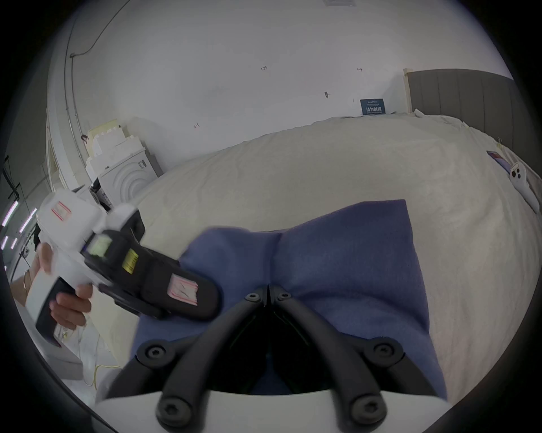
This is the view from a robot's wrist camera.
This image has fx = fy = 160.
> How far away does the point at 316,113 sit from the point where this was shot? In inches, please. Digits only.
34.7
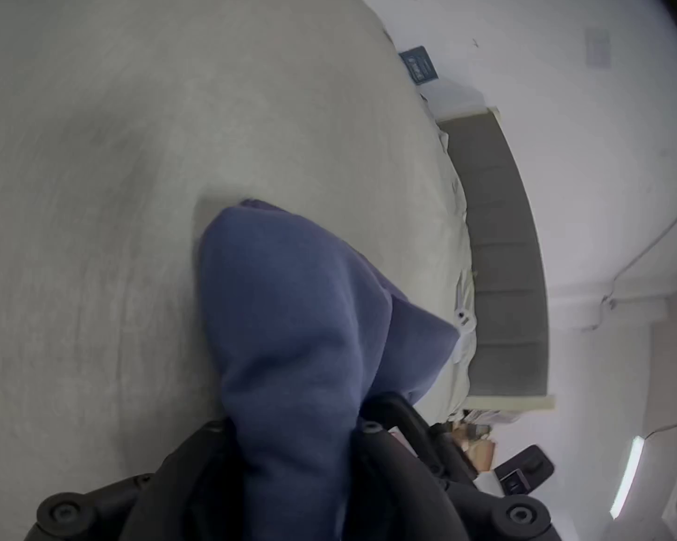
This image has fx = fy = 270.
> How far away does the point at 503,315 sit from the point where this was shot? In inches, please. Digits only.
28.8
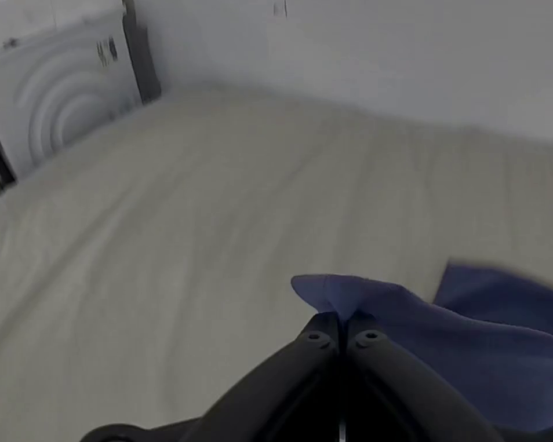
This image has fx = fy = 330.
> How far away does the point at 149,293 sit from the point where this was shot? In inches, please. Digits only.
16.2
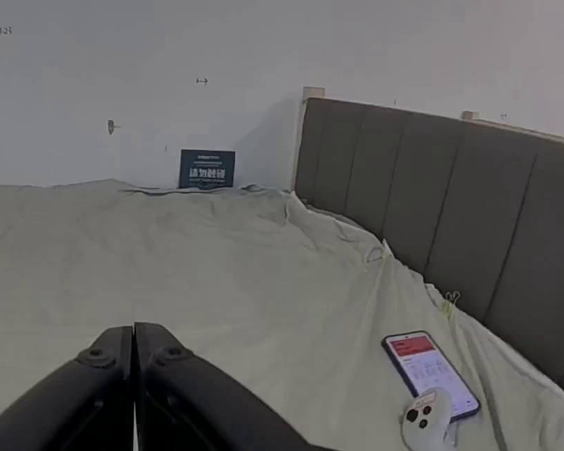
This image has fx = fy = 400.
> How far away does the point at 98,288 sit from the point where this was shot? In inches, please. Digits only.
21.5
